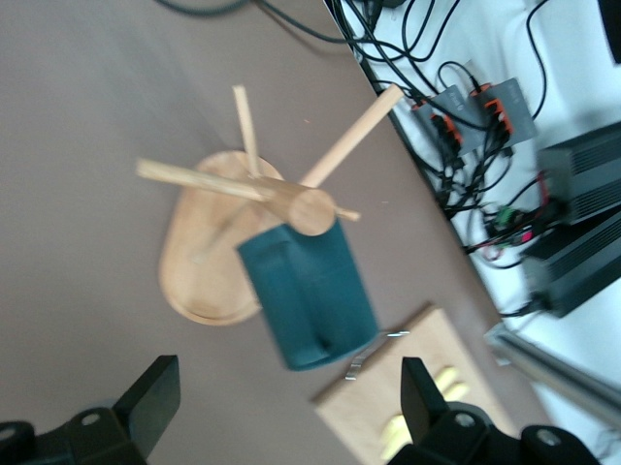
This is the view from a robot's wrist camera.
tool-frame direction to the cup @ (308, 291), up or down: Up.
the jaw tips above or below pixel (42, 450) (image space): Above.
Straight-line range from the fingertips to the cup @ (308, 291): 76 millimetres.
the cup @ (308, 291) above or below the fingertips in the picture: Above.
